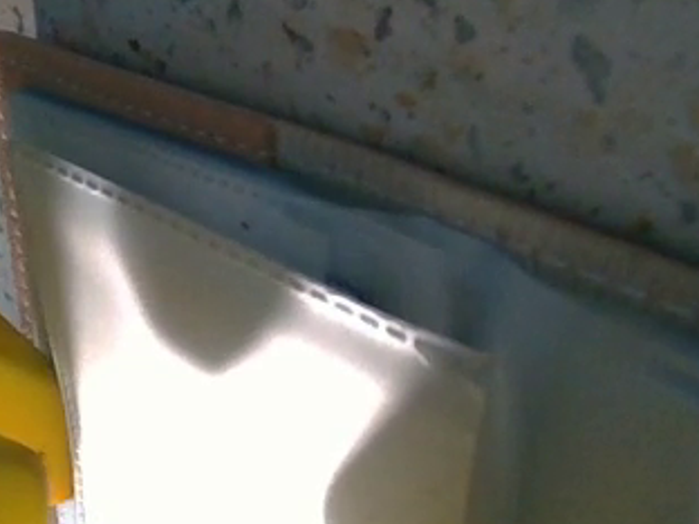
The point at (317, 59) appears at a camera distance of 7.9 cm.
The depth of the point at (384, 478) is 7.8 cm.
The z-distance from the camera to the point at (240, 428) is 9.0 cm.
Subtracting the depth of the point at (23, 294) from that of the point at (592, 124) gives -7.3 cm.
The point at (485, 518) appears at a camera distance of 7.2 cm.
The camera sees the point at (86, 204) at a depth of 9.9 cm.
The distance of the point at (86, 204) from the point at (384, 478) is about 4.8 cm.
